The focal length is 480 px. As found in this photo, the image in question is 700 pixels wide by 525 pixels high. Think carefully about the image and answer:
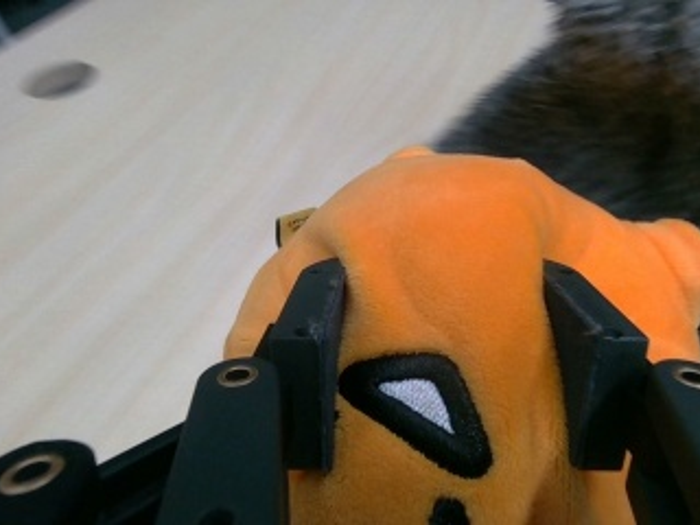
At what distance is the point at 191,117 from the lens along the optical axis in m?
0.336

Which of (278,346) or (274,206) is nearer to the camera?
(278,346)

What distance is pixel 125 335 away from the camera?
0.234 metres

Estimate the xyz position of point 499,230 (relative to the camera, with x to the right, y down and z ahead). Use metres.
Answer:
(0.028, -0.006, 0.088)

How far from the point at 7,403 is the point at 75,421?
1.34 inches

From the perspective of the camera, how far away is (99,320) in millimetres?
242

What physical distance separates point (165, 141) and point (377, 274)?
0.911 feet

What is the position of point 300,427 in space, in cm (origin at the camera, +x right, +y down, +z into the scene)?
(-0.7, 2.5, 7.3)

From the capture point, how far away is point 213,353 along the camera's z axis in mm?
223

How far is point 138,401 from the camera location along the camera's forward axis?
0.213 metres

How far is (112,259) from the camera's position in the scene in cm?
26.5

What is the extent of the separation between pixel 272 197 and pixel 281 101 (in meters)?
0.094

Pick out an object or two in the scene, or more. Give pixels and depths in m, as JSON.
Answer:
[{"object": "orange plush", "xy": [477, 285], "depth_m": 0.083}]

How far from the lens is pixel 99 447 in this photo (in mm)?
203

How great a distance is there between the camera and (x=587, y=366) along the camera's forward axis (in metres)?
0.068

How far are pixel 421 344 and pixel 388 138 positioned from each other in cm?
23.8

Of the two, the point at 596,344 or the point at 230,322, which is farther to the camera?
the point at 230,322

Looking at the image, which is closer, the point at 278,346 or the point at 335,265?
the point at 278,346
